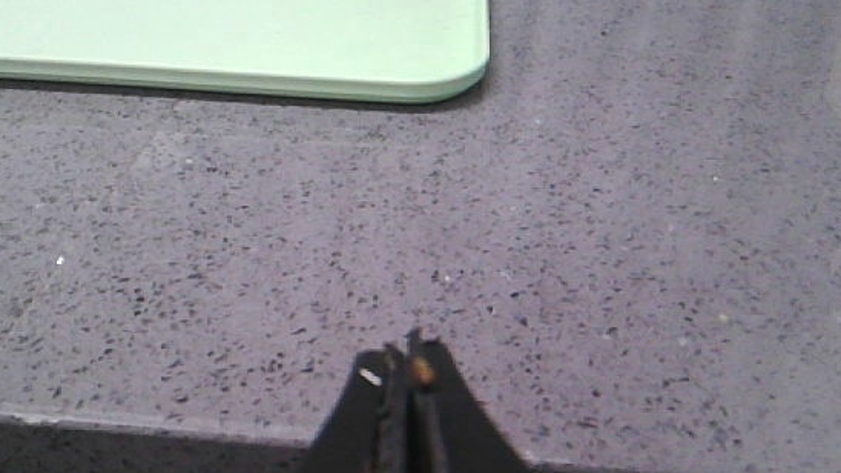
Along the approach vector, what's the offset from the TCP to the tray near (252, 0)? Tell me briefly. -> About 313 mm along the axis.
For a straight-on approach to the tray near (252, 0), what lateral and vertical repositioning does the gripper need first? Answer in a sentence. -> Shift it 78 mm to the left and 28 mm up.
